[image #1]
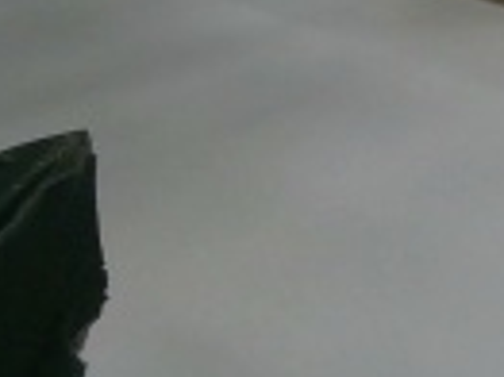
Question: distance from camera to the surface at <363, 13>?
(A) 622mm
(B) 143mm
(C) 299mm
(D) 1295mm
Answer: C

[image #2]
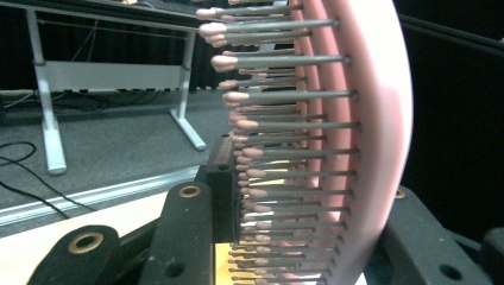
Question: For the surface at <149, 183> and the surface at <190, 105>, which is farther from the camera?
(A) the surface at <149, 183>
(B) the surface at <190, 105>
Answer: B

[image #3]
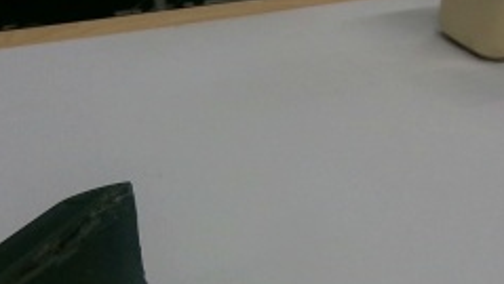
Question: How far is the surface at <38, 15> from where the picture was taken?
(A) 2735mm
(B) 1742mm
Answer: B

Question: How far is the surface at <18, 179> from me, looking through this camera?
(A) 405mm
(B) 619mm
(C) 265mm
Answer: C

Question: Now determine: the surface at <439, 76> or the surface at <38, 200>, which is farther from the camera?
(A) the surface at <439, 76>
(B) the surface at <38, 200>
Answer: A

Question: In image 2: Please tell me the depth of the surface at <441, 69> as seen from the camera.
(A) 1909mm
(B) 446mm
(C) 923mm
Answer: C

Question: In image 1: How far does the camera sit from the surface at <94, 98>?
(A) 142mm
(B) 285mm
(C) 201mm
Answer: B

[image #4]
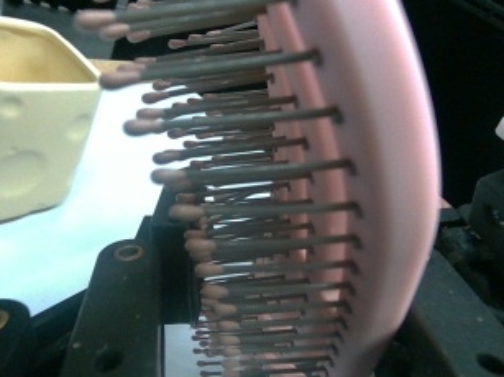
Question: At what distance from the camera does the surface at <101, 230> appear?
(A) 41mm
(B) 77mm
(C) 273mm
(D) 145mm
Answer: C

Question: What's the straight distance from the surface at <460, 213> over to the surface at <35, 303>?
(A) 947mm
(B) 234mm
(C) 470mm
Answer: B

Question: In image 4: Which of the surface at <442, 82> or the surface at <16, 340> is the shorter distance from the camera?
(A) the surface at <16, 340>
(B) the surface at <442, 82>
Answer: A

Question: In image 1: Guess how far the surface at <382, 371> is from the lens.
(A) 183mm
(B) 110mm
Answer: A

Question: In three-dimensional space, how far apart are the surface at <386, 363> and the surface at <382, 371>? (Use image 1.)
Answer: 2mm

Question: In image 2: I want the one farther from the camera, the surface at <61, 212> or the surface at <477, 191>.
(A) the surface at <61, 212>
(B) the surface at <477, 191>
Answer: A

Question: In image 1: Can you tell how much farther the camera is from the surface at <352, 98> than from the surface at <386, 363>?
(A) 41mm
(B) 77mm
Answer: B

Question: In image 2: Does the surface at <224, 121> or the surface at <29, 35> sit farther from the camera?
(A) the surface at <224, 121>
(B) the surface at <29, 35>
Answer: A

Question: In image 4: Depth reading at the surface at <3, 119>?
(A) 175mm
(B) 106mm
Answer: A

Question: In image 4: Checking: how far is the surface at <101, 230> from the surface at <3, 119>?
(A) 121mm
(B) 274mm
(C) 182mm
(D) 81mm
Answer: A

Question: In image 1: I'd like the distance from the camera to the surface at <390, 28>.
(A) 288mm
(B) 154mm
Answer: A

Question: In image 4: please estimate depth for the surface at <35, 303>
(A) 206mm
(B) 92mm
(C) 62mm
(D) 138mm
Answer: A

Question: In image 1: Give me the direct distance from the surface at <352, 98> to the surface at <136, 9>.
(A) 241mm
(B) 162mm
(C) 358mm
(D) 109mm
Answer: D

